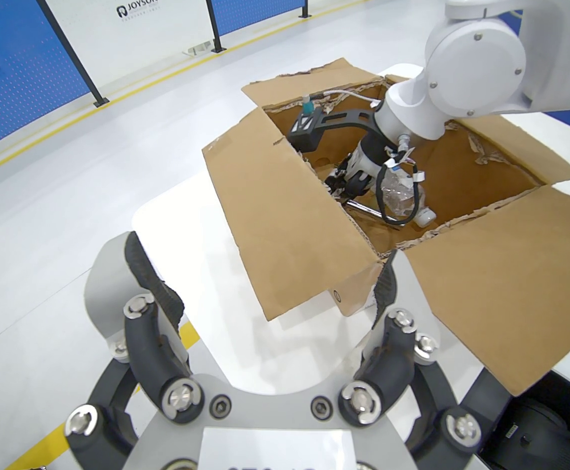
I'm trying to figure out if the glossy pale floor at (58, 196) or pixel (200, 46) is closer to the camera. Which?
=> glossy pale floor at (58, 196)
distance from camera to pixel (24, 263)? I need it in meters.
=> 1.14
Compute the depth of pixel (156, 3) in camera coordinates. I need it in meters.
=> 1.99
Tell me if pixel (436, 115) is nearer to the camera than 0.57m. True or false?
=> true
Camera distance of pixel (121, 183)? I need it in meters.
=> 1.45
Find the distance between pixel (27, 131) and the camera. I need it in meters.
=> 1.88
